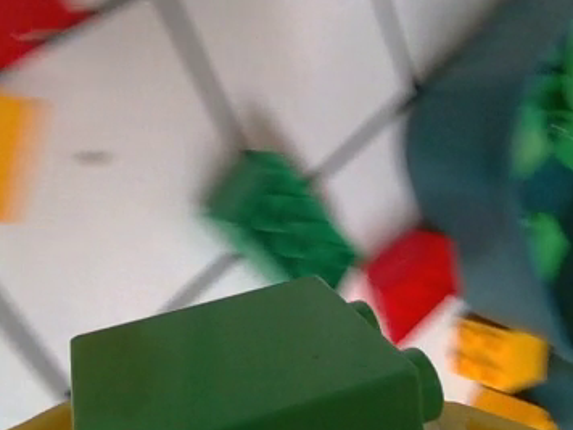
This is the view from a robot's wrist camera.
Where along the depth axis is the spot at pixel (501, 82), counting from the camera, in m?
0.259 meters from the camera.
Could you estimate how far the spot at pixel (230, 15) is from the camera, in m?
0.226 meters or so.
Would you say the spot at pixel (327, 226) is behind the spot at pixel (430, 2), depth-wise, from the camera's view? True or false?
false
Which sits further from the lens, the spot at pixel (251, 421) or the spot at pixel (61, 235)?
Probably the spot at pixel (61, 235).
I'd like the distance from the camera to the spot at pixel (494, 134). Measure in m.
It's 0.252 meters away.
